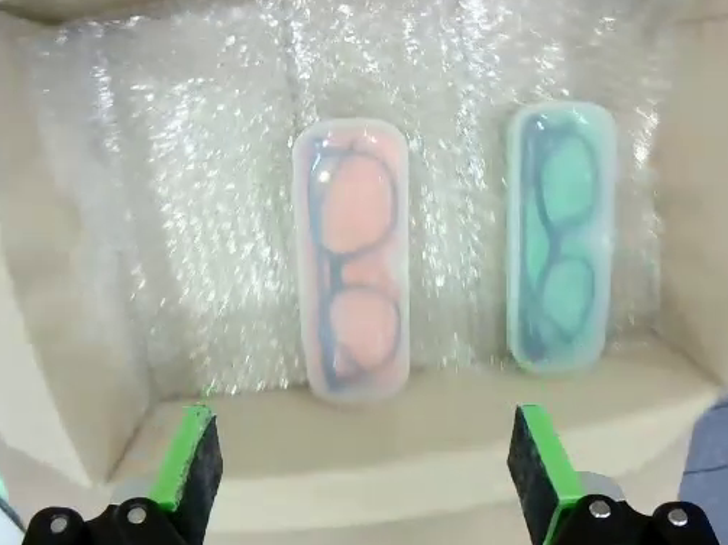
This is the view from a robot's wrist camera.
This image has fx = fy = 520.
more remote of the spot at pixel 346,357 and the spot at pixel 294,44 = the spot at pixel 346,357
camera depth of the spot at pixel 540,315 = 283mm
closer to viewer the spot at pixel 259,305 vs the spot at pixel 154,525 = the spot at pixel 154,525
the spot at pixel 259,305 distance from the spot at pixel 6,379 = 159mm
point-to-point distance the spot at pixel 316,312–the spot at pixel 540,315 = 130mm
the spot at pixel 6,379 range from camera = 240mm
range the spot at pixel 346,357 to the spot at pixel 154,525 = 225mm
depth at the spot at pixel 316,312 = 309mm
